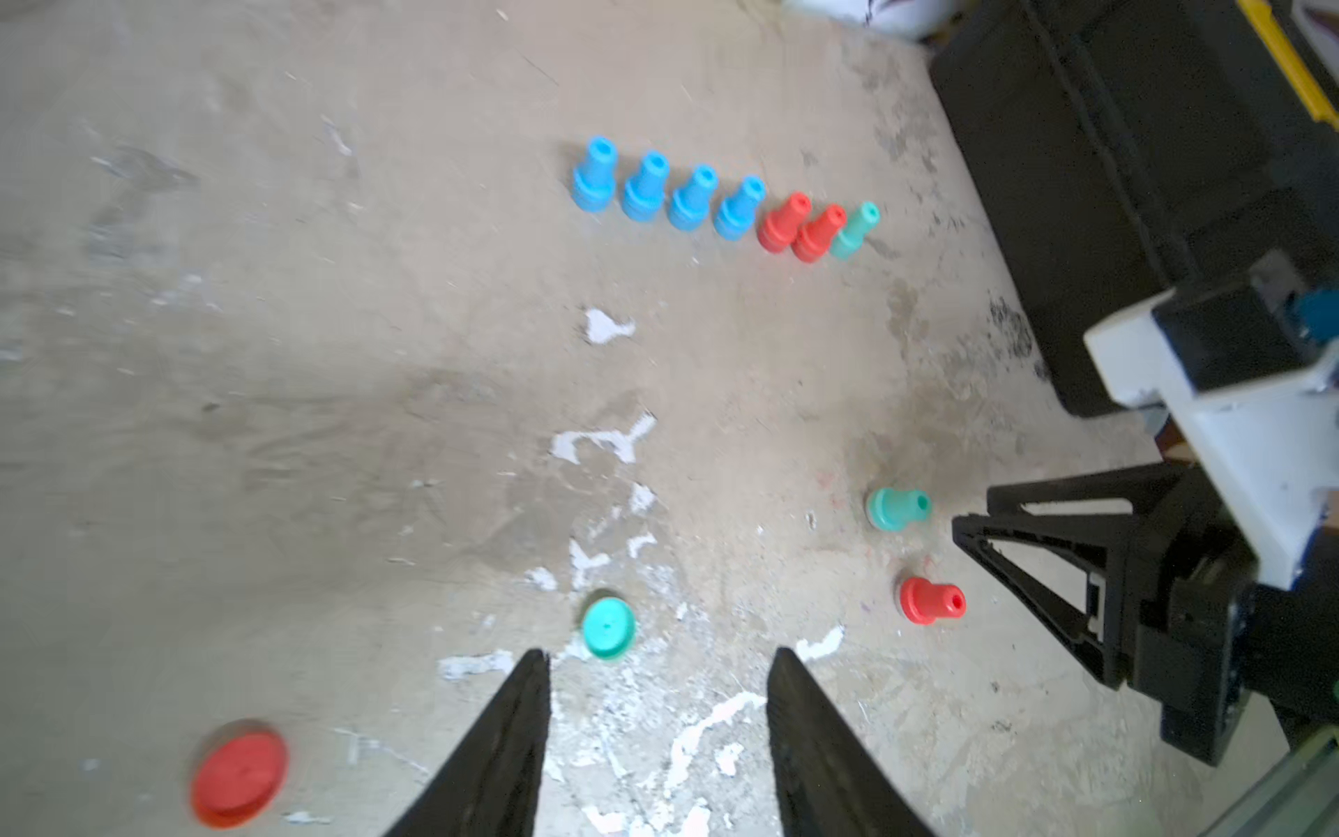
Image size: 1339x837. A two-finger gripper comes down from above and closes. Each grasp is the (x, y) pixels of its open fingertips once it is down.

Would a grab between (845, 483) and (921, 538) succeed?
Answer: Yes

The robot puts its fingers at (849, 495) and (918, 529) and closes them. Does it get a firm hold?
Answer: Yes

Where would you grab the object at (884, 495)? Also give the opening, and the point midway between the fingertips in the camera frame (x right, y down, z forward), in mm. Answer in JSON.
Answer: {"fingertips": [[874, 474], [894, 549]], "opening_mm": 46, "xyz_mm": [143, 60, 304]}

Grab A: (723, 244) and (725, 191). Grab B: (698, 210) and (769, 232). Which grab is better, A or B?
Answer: A

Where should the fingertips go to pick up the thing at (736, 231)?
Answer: [[722, 186], [748, 257]]

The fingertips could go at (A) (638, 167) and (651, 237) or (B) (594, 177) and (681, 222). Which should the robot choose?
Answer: A

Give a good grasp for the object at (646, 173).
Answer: [[633, 159], [644, 245]]

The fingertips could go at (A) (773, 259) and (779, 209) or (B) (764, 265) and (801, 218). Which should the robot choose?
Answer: A

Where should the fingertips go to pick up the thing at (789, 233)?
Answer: [[773, 265], [777, 202]]

